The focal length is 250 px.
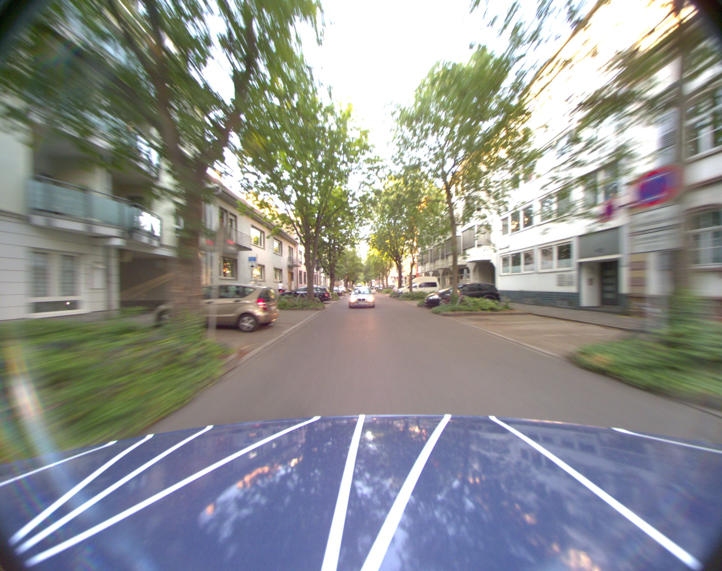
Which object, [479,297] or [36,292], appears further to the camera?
[479,297]

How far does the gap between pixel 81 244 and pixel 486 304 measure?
16681 millimetres

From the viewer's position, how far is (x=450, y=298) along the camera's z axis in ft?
45.7

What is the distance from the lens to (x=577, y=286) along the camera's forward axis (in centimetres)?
1263

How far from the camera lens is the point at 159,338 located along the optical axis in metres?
4.16

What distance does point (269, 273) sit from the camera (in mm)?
25414

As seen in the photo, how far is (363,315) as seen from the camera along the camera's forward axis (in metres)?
13.8

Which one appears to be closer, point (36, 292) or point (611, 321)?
point (36, 292)

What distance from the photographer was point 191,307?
4.37 metres

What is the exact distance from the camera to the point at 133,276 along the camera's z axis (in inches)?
570

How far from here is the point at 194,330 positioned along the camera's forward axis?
441cm

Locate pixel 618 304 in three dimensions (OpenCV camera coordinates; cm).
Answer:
(1190, 73, 1180)

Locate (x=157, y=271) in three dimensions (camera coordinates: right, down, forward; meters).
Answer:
(-11.71, -0.96, 14.49)

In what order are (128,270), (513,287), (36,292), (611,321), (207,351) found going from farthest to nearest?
1. (513,287)
2. (128,270)
3. (611,321)
4. (36,292)
5. (207,351)

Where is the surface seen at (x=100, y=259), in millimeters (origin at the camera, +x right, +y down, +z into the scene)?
(-9191, -1020, 8895)

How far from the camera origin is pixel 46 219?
23.3ft

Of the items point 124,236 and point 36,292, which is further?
point 124,236

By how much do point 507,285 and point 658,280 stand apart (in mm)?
15989

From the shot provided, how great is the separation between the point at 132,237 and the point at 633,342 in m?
14.1

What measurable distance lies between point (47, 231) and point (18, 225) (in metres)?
0.50

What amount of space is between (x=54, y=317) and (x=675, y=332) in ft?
48.4

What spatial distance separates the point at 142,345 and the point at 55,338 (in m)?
1.55

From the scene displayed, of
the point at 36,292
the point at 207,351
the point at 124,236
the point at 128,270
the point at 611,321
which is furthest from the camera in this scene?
the point at 128,270
